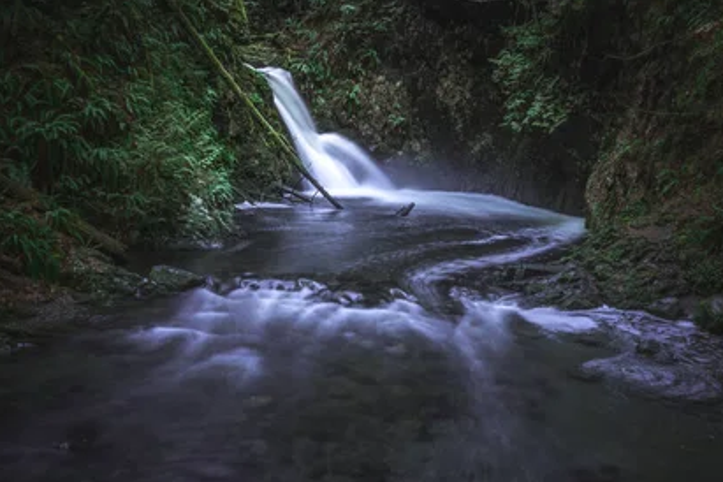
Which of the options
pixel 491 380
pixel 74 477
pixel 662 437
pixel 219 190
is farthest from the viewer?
pixel 219 190

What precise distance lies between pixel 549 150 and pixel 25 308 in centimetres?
889

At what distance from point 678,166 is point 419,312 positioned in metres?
3.47

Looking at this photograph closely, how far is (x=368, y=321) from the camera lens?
5133mm

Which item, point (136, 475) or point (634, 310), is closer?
point (136, 475)

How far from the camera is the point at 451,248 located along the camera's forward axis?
7853 millimetres

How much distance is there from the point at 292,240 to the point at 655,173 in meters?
4.66

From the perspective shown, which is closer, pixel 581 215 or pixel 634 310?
pixel 634 310

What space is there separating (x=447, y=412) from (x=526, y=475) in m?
0.72

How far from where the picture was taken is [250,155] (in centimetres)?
1079

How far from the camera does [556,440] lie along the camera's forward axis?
10.7 ft

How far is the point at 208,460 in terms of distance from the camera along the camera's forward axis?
295 cm

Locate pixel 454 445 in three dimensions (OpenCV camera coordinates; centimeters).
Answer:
(52, 114, 319)

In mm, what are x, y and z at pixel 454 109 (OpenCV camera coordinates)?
(2111, -2968, 13035)

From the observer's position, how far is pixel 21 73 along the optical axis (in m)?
6.43

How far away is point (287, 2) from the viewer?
16459mm

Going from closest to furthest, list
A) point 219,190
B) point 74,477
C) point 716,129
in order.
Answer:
point 74,477 → point 716,129 → point 219,190

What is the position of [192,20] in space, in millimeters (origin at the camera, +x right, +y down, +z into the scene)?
(-3224, -4210, 10930)

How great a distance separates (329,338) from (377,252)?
2.93 metres

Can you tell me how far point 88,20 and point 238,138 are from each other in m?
3.31

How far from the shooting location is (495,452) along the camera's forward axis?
314 cm

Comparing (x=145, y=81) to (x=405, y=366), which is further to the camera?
(x=145, y=81)

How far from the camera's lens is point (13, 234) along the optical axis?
196 inches
